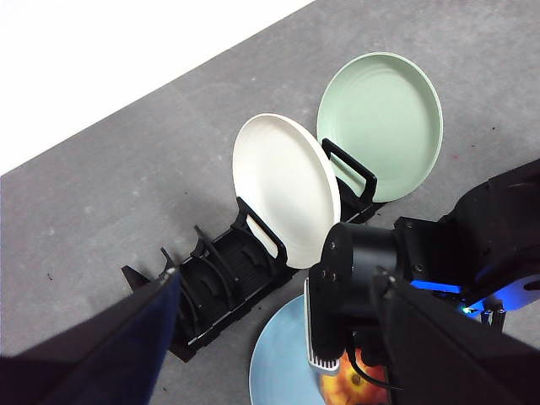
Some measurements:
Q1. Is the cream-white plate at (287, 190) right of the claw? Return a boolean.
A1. True

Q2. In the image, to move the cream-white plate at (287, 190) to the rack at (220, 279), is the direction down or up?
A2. Down.

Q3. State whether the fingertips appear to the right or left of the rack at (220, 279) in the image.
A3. Right.

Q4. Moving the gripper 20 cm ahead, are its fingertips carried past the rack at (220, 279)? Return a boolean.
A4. False

